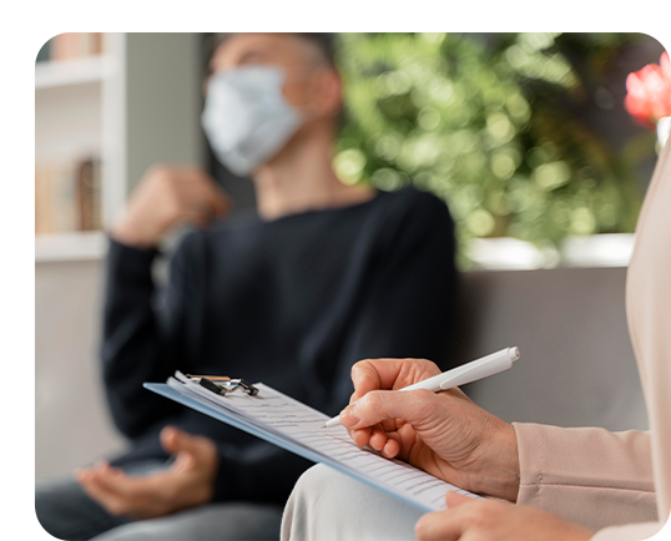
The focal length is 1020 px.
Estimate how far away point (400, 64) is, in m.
2.104
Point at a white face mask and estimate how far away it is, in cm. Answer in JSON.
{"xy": [248, 116], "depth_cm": 140.4}
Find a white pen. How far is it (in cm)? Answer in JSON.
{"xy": [459, 374], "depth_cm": 63.7}
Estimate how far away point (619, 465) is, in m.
0.648
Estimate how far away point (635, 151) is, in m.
1.962
